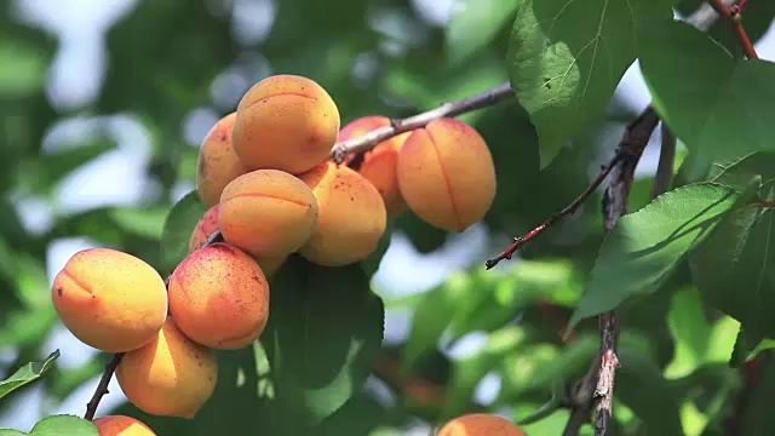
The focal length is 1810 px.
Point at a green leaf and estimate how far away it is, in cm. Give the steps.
Position in the image: (321, 338)
Edges: (309, 425), (329, 268)
Apparent span = √((329 - 309)² + (425 - 268)²) = 158 px
True span ≈ 6.6 cm
Distance from the camera = focal length × true span / apparent span = 1810 × 6.6 / 158 = 75.6 cm
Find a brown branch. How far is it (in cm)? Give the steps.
Position in the image: (420, 121)
Edges: (331, 153), (512, 90)
Apparent span = √((512 - 331)² + (153 - 90)²) = 192 px
True span ≈ 8.2 cm
Distance from the camera = focal length × true span / apparent span = 1810 × 8.2 / 192 = 77.3 cm
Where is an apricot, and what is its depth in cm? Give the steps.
Position in the image: (110, 299)
Edges: (56, 276), (162, 322)
Apparent span = √((162 - 56)² + (322 - 276)²) = 116 px
True span ≈ 4.3 cm
Distance from the camera = focal length × true span / apparent span = 1810 × 4.3 / 116 = 67.1 cm
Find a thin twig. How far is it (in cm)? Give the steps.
Position in the image: (118, 356)
Edges: (84, 417), (217, 230)
Apparent span = √((217 - 84)² + (417 - 230)²) = 229 px
True span ≈ 8.6 cm
Distance from the camera = focal length × true span / apparent span = 1810 × 8.6 / 229 = 68.0 cm
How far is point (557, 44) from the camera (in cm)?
67.5
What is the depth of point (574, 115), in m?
0.68
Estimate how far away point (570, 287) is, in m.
0.96
